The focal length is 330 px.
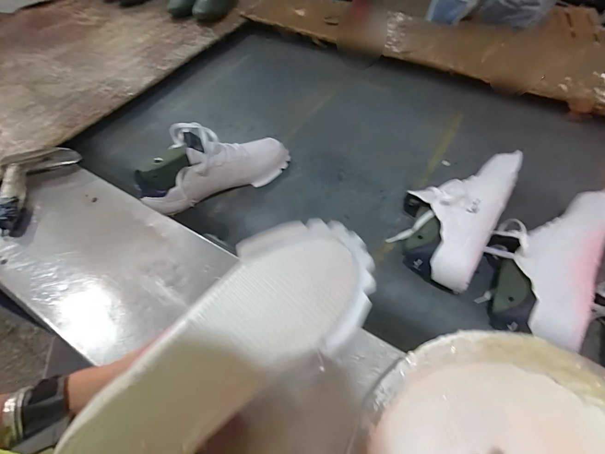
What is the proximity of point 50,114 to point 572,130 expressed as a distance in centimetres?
120.5

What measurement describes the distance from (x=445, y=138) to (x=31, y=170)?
34.76 inches

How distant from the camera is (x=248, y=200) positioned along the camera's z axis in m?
0.691

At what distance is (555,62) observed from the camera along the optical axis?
793mm

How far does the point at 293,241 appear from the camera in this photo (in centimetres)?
31.8

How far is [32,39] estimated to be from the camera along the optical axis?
1.060 meters

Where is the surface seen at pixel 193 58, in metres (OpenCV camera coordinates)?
(-0.315, -0.487, 0.971)

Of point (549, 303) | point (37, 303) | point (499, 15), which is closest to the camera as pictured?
point (549, 303)

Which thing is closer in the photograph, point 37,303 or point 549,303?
point 549,303

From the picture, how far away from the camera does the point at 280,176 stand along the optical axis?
28.19 inches

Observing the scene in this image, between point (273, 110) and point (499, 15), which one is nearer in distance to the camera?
point (273, 110)

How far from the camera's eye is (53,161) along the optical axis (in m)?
0.696

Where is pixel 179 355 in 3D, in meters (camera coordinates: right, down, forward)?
(-0.098, 0.102, 0.267)

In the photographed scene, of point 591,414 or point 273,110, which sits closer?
point 591,414

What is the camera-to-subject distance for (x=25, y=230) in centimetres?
62.5

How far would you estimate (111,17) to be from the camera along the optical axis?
1118 millimetres

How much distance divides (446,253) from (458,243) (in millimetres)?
23

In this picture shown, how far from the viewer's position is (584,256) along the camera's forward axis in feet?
1.548

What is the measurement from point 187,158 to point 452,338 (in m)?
0.500

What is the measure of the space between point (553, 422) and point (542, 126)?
0.663 meters

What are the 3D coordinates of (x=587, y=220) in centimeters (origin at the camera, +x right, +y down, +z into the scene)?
(43.1, -1.0, 50.7)

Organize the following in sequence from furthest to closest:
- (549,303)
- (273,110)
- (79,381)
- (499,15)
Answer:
(499,15) → (273,110) → (549,303) → (79,381)

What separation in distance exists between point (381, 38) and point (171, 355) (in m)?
0.952
